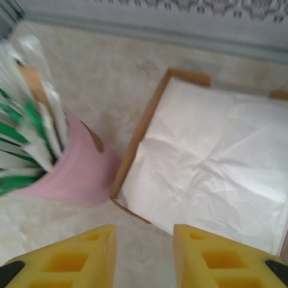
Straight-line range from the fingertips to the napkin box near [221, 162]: 22 cm.
